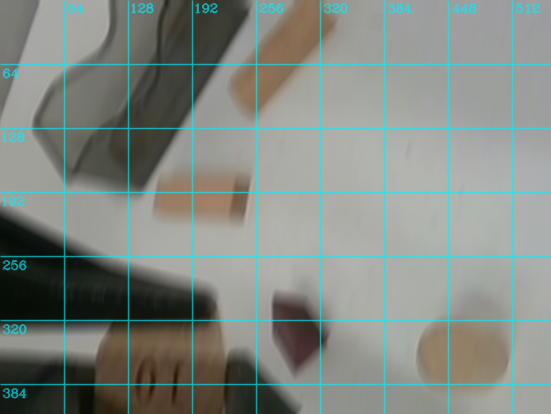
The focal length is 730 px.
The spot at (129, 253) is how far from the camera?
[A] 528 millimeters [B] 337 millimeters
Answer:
A
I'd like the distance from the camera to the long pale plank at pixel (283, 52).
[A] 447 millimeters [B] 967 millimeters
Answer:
A
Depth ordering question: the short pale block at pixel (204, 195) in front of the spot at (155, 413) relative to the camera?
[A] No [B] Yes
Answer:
A
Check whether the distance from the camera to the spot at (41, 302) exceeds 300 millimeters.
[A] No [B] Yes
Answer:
A
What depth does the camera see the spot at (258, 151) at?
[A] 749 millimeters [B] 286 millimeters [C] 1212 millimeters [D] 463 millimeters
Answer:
D
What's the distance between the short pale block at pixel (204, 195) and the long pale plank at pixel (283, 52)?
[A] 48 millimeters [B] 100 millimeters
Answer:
B
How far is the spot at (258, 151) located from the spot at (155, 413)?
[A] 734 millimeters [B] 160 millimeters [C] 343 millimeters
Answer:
C
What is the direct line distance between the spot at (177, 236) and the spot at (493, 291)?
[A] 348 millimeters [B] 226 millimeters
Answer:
B
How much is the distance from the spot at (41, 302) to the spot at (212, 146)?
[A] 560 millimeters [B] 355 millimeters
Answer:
B
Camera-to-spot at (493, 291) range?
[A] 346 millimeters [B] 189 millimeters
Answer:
A
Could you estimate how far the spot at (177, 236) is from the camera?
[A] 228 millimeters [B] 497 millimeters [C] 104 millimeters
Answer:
B
